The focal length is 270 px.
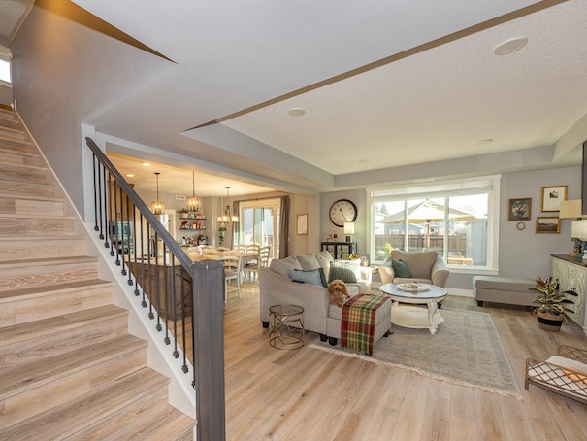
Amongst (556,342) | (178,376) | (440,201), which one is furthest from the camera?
(440,201)

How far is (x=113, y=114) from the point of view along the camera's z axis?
231cm

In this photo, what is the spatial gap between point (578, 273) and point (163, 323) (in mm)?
4886

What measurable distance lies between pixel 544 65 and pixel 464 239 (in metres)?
4.16

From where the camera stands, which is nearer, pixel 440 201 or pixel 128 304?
pixel 128 304

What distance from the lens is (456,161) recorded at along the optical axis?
16.1 feet

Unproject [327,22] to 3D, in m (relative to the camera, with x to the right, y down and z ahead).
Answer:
(0.16, -0.93, 1.29)

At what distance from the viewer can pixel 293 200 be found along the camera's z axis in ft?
26.2

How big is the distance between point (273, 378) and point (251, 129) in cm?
280

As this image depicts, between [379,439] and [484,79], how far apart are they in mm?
2870

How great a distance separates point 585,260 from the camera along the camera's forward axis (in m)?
3.57

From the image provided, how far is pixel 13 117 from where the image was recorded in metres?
3.57

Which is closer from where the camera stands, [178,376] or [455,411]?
[178,376]

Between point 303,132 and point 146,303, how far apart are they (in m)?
2.66

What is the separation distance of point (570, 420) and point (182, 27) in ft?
11.6

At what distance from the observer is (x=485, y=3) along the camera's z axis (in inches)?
47.1

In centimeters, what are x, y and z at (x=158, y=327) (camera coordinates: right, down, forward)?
(-94, 75, 189)

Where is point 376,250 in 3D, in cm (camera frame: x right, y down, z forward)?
(199, 71, 661)

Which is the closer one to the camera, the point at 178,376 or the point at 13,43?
the point at 178,376

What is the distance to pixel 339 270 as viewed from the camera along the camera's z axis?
15.8ft

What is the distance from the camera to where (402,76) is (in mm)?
2264

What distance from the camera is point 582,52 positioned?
1.99 metres

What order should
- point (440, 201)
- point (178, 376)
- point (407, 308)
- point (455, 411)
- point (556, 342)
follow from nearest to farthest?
1. point (178, 376)
2. point (455, 411)
3. point (556, 342)
4. point (407, 308)
5. point (440, 201)
